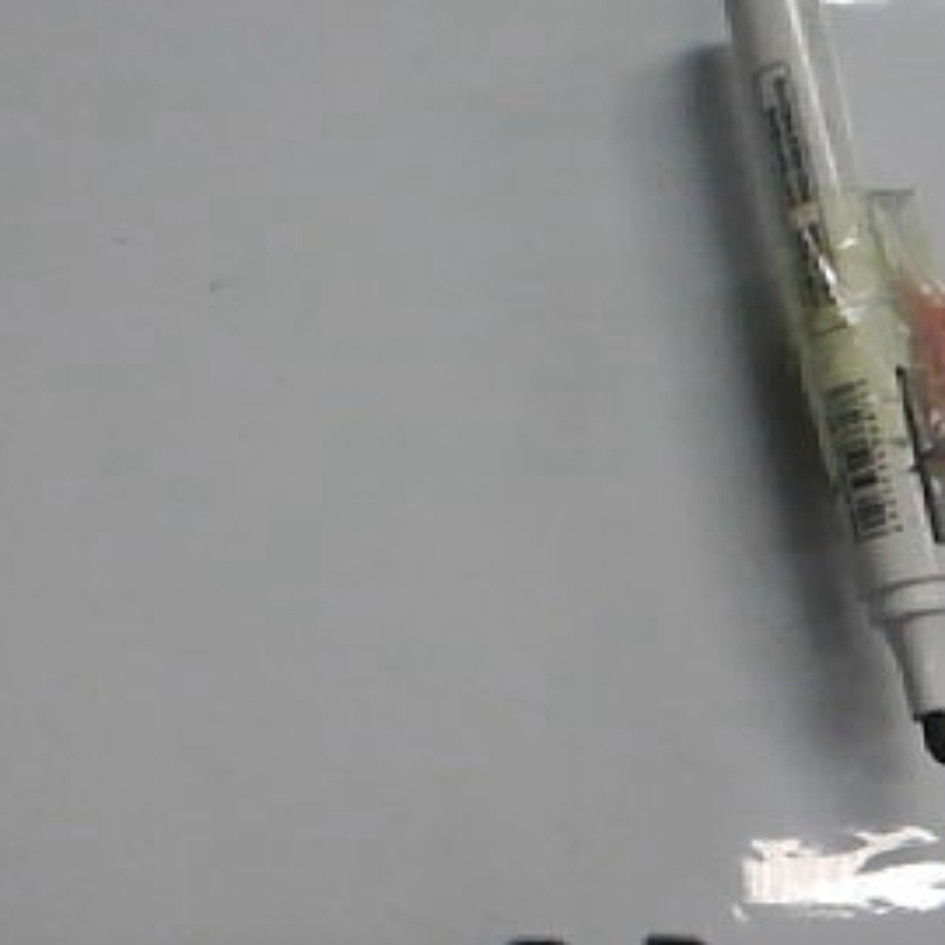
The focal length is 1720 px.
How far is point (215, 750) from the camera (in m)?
0.275
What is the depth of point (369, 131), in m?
0.300
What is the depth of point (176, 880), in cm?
26.9
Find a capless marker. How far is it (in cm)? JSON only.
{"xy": [841, 365], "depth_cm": 26.7}
